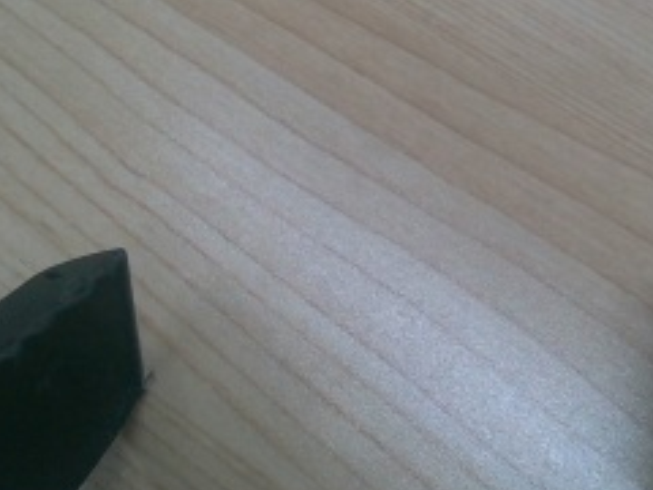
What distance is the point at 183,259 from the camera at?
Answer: roughly 10.8 centimeters
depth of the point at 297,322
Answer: roughly 10.1 centimeters
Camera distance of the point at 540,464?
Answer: roughly 8.8 centimeters
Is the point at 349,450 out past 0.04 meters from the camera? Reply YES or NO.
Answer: YES
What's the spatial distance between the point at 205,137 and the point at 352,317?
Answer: roughly 4.8 centimeters
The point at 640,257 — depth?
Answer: roughly 10.1 centimeters
